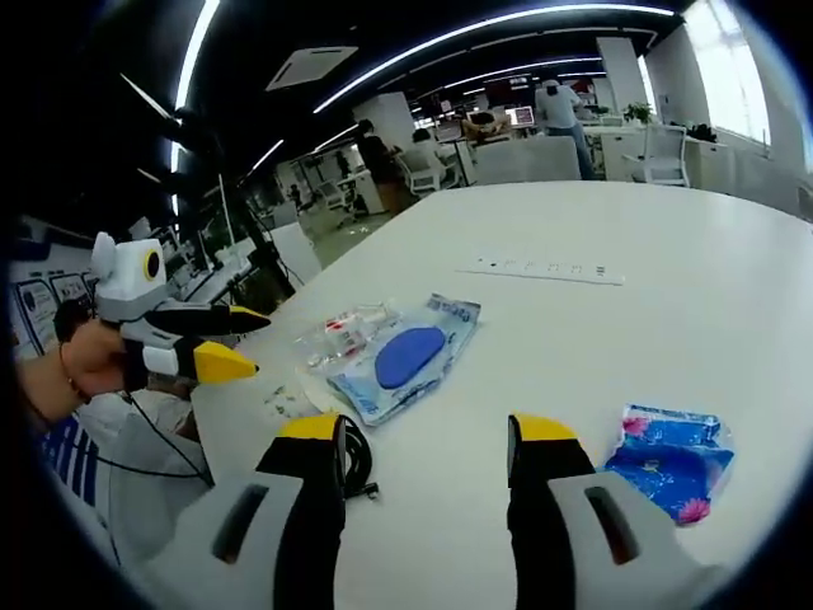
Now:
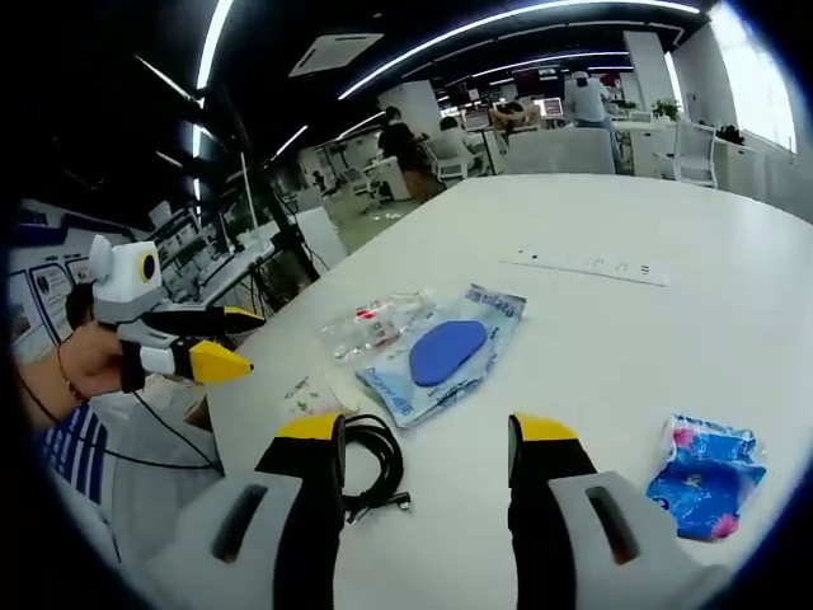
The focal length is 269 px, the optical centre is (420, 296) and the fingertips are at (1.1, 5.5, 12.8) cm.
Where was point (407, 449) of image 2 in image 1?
[374, 444]
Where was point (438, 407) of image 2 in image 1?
[401, 406]
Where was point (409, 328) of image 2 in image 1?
[375, 337]
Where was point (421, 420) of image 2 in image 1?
[385, 418]
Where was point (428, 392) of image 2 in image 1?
[391, 393]
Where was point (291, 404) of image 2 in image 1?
[270, 409]
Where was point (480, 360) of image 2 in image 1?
[438, 362]
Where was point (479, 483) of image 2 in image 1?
[443, 475]
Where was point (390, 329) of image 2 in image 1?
[358, 338]
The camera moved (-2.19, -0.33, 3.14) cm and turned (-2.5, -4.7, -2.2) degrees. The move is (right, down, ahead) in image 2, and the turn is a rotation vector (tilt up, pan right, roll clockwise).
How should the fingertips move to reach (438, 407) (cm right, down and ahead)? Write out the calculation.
Match in image 1: (401, 406)
Lens distortion: too large to triangulate
Depth by eye ≈ 26.3 cm
Right of the camera ≈ 1.9 cm
Down from the camera ≈ 11.5 cm
Offset = (right, down, depth) − fingertips = (1.9, 11.5, 26.3) − (1.1, 5.5, 12.8) = (0.8, 6.0, 13.5) cm
Between the fingers? no
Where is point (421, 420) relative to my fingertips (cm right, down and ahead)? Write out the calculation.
Match in image 1: (385, 418)
Lens distortion: too large to triangulate
Depth by eye ≈ 25.9 cm
Right of the camera ≈ 0.0 cm
Down from the camera ≈ 12.9 cm
Offset = (right, down, depth) − fingertips = (0.0, 12.9, 25.9) − (1.1, 5.5, 12.8) = (-1.1, 7.4, 13.1) cm
Between the fingers? no
